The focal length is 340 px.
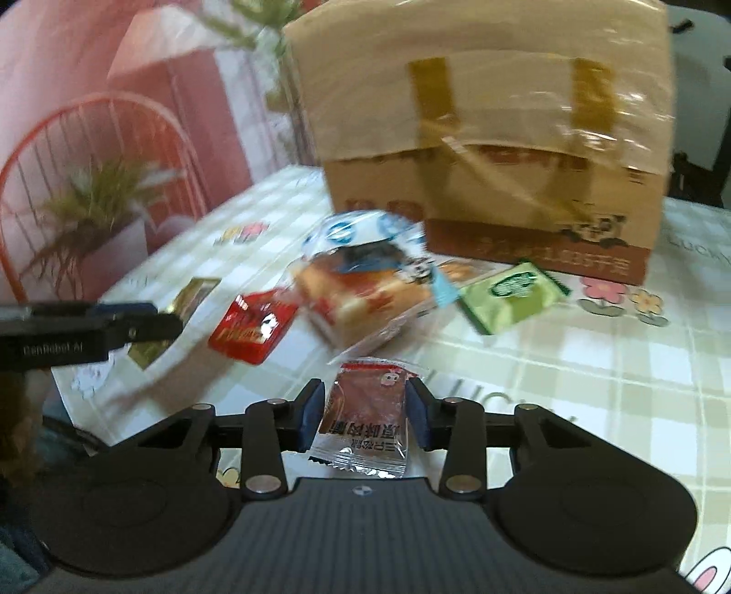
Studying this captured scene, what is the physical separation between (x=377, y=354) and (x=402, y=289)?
46 millimetres

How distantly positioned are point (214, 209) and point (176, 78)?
277 mm

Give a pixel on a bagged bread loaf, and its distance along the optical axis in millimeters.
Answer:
(366, 293), 208 millimeters

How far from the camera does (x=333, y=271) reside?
225 millimetres

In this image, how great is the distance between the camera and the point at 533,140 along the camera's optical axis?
186mm

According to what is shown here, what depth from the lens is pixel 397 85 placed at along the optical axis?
207 millimetres

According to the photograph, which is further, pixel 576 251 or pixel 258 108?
pixel 258 108

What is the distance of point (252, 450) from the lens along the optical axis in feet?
0.22

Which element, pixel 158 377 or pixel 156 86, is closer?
pixel 158 377

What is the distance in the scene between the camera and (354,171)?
278 mm

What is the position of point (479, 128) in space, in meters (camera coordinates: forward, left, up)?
(0.200, -0.079, 0.118)

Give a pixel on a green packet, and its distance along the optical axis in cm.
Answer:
[512, 297], 21.3 cm

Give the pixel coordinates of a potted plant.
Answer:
(87, 215)

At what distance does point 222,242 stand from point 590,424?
44.9 cm

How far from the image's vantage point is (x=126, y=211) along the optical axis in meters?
0.46

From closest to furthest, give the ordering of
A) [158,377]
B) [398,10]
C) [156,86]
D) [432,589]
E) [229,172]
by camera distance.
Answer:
[432,589], [398,10], [158,377], [156,86], [229,172]

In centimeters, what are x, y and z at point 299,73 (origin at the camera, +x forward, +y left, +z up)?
(23.5, 5.3, 19.1)

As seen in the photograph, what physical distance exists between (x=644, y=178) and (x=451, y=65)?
0.491ft

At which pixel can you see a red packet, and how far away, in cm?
(251, 327), 25.7 cm

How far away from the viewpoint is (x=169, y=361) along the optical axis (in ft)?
0.87

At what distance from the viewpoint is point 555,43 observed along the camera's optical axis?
135 mm
